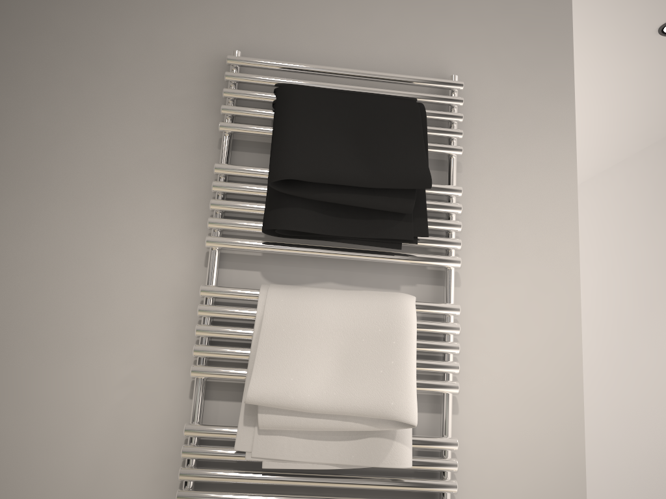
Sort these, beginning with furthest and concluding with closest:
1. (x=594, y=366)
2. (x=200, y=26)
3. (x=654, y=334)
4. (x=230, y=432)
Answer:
(x=594, y=366) > (x=654, y=334) > (x=200, y=26) > (x=230, y=432)

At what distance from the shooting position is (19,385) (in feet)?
3.25

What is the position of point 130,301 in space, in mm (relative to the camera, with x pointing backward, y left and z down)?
(-1039, 365, 129)

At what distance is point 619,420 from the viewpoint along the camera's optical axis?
10.2 ft

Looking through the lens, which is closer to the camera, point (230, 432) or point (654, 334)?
point (230, 432)

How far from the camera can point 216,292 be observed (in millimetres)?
1015

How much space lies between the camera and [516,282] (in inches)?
44.3

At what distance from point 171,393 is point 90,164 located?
1.48 feet

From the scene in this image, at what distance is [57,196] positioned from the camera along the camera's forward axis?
1065 mm

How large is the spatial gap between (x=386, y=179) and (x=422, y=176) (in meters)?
0.06

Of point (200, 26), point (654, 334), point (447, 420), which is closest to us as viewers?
point (447, 420)

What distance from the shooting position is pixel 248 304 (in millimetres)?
1061

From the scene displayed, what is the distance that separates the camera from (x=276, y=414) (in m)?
0.94

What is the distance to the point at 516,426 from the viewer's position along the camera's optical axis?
1066 mm

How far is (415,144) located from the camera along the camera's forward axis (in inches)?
40.7

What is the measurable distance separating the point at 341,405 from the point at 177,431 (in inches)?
11.7

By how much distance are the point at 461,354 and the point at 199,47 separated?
790 mm

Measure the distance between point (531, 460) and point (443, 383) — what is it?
225 mm

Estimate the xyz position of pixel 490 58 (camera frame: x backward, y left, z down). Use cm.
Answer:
(-122, -33, -36)

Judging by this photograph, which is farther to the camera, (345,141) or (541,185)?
(541,185)

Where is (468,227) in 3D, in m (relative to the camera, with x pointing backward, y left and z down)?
(-1.14, -0.27, -0.01)

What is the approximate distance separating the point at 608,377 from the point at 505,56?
2.62m

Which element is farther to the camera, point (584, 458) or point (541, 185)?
point (541, 185)
